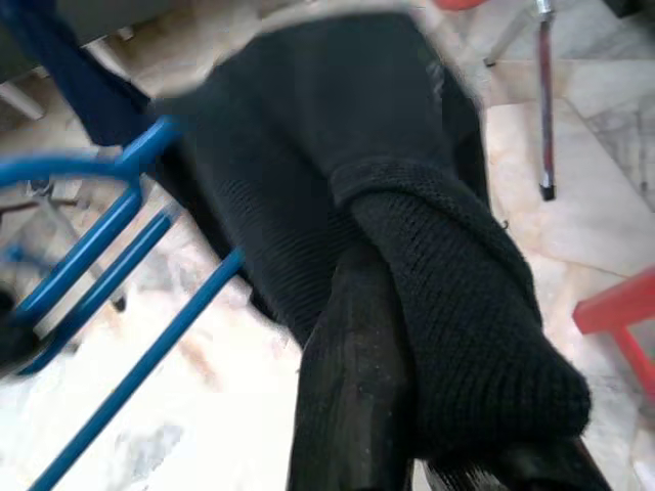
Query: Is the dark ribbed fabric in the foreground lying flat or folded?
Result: The dark ribbed fabric is folded over rather than lying flat.
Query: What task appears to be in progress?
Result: Handling a dark piece of fabric.
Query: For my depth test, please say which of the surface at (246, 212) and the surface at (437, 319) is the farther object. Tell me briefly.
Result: The surface at (246, 212) sits farther back.
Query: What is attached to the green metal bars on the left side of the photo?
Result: The metal bars are blue, not green.
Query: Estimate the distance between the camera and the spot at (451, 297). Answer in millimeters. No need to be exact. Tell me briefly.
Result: Maybe 61 millimeters.
